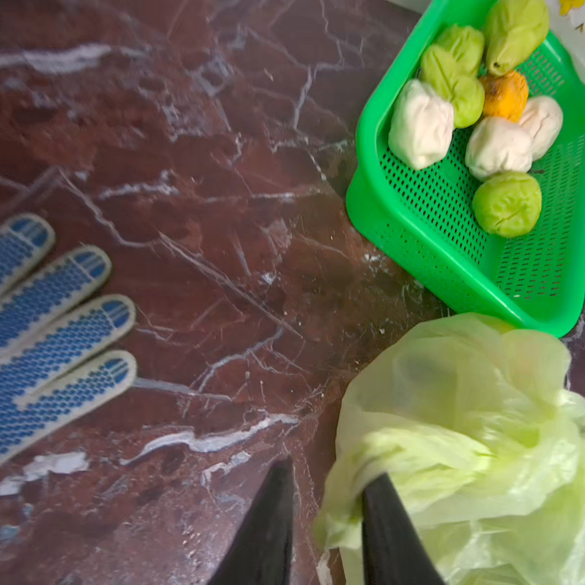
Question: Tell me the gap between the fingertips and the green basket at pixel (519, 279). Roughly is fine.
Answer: 0.35 meters

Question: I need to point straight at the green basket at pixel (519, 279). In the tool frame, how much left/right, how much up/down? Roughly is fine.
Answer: 0.22 meters right, 0.07 meters down

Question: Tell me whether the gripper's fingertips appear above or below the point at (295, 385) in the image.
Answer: below

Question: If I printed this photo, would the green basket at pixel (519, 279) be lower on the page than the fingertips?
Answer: no

